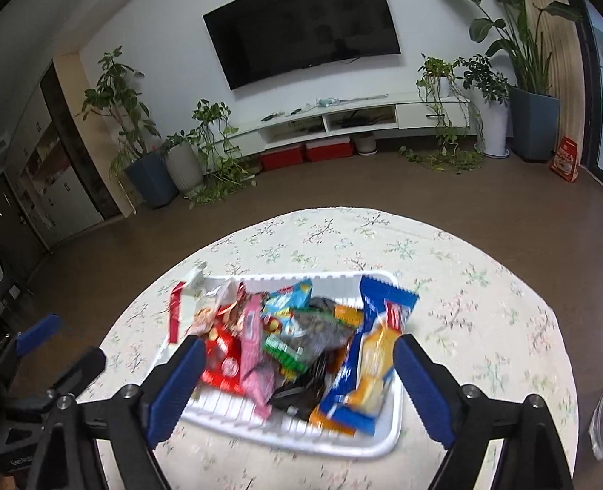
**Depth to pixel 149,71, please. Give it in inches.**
65.2 inches

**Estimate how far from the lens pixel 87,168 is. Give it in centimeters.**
206.6 centimeters

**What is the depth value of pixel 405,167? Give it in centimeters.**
151.9 centimeters

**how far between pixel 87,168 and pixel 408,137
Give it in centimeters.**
316.9 centimeters

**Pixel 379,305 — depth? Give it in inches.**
7.7 inches

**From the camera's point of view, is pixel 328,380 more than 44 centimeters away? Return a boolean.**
false

